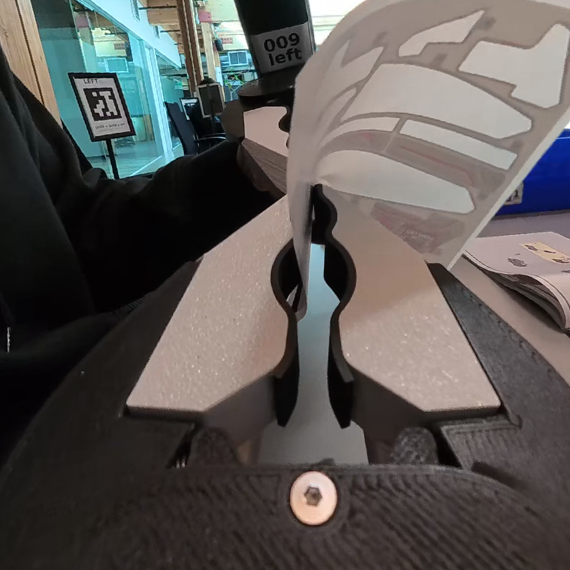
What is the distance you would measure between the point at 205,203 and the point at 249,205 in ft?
0.116

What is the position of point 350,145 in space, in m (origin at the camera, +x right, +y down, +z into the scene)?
(0.023, -0.049, 0.128)

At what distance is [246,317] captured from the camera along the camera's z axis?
0.271 ft

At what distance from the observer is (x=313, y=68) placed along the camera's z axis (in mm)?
88

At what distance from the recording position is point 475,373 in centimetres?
7.0

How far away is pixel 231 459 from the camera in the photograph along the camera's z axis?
0.062 m

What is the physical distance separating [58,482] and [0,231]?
8.37 inches

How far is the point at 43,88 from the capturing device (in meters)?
0.734

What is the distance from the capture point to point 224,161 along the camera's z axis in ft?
0.972

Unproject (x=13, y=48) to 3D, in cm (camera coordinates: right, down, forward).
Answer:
(-45.7, -40.7, 64.8)

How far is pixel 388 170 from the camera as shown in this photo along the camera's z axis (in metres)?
0.138

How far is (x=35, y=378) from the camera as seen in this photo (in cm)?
20.6

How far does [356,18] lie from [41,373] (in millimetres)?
209

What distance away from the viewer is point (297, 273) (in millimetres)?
109

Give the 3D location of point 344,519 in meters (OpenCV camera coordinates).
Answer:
(0.008, 0.028, 0.053)

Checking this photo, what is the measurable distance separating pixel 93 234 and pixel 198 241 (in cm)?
8.0
